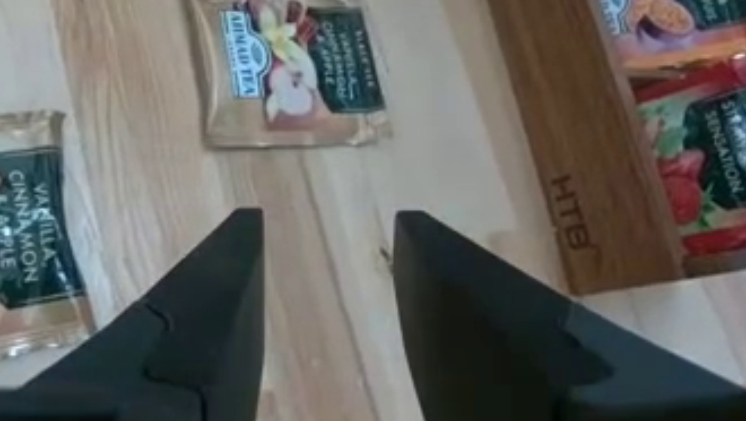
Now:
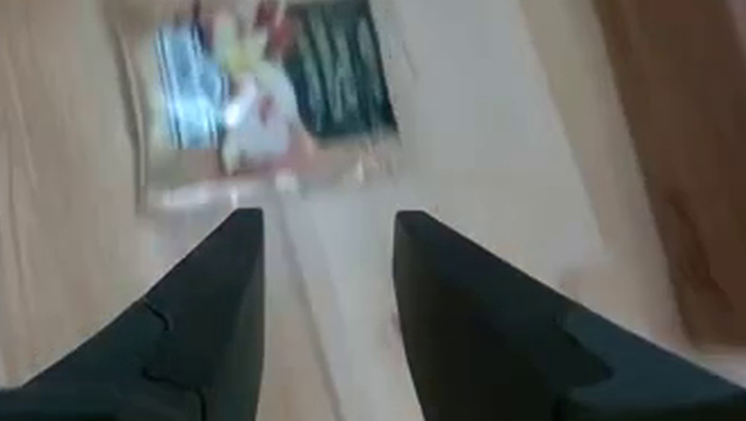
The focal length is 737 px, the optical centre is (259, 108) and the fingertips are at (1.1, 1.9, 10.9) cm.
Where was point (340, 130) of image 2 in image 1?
[347, 104]
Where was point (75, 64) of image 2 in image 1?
[159, 26]
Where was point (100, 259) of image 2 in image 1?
[174, 177]
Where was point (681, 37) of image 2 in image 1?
[566, 67]
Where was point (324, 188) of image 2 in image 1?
[334, 145]
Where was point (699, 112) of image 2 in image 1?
[579, 118]
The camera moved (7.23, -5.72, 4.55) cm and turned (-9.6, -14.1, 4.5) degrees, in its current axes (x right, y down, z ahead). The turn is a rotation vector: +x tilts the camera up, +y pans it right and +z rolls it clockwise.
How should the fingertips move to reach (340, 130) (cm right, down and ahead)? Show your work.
Match in image 1: (347, 104)
Lens distortion: small
With the camera's turn undone = (347, 104) rotated by (9.6, 14.1, -4.5) degrees = (538, -41)
Disparity in x = 538 - 340 = 198 px
Pixels from centre = 538 - 259 = 279 px
Depth = (focal length * move right - pixels from centre * move ahead) / disparity = (737 * 7.23 - 279 * 4.55) / 198 = (5328.51 - 1269.45) / 198 = 4059.06 / 198 = 20.5 cm
Right of the camera = (x - centre x) * depth / focal length = (340 - 259) * 20.5 / 737 = 2.3 cm
Down from the camera = (y - centre y) * depth / focal length = (130 - 108) * 20.5 / 737 = 0.6 cm
From the fingertips = (right, down, depth) - fingertips = (2.3, 0.6, 20.5) - (1.1, 1.9, 10.9) = (1.2, -1.3, 9.6) cm
If I closed now, would that point be between the fingertips? no
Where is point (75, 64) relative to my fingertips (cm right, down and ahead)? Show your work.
Match in image 1: (159, 26)
Lens distortion: small
With the camera's turn undone = (159, 26) rotated by (9.6, 14.1, -4.5) degrees = (330, -101)
Disparity in x = 330 - 75 = 255 px
Pixels from centre = 330 - 259 = 71 px
Depth = (focal length * move right - pixels from centre * move ahead) / disparity = (737 * 7.23 - 71 * 4.55) / 255 = (5328.51 - 323.05) / 255 = 5005.46 / 255 = 19.6 cm
Right of the camera = (x - centre x) * depth / focal length = (75 - 259) * 19.6 / 737 = -4.9 cm
Down from the camera = (y - centre y) * depth / focal length = (64 - 108) * 19.6 / 737 = -1.2 cm
From the fingertips = (right, down, depth) - fingertips = (-4.9, -1.2, 19.6) - (1.1, 1.9, 10.9) = (-6.0, -3.1, 8.7) cm
If I closed now, would that point be between the fingertips? no
